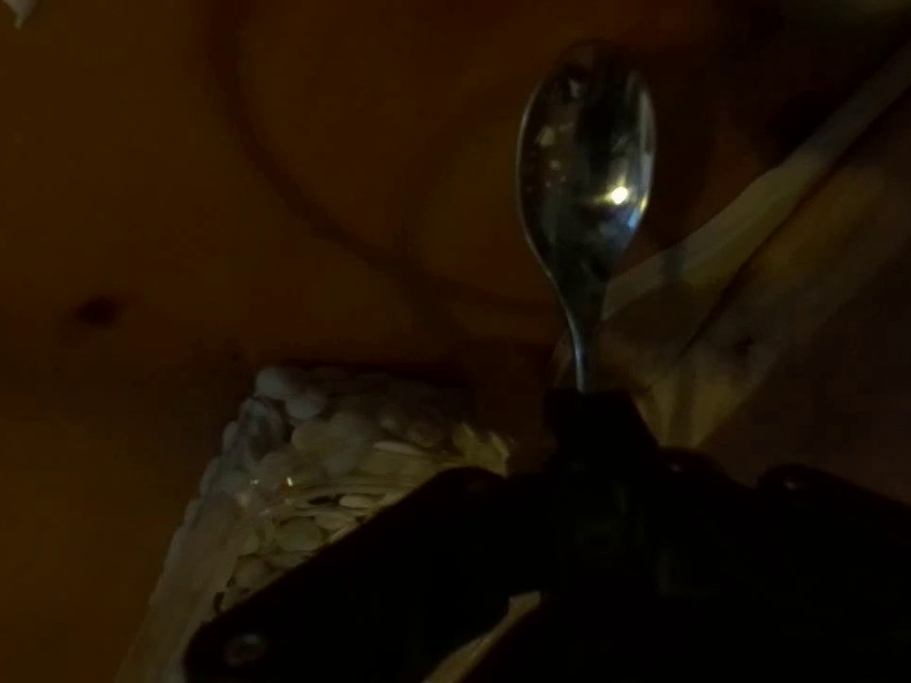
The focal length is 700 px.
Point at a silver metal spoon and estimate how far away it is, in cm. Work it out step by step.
Location: (586, 161)
Endpoints: (521, 219), (642, 219)
Size in pixels = 642 - 521 = 121 px
True size ≈ 2.8 cm
Distance = focal length * true size / size in pixels = 700 * 2.8 / 121 = 16.2 cm
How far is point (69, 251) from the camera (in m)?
0.179
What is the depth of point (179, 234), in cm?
18.8
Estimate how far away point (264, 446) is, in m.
0.225
